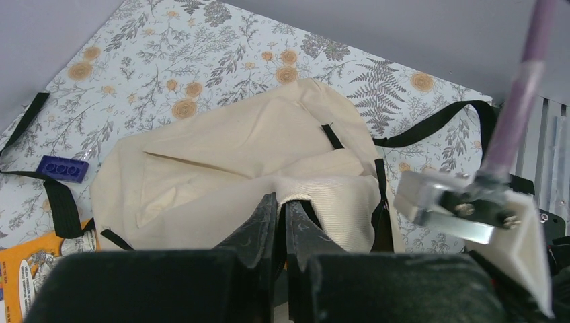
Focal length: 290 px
Question: how wide the blue brick is?
Answer: Around 3 cm.

Question: Now find how far the orange book near (26, 268) is from the beige student bag near (229, 148).
Answer: Around 29 cm.

Question: Estimate the camera's range to the beige student bag.
Answer: Around 40 cm.

Question: Which is nearer in depth, the blue brick or the orange book?
Answer: The orange book.

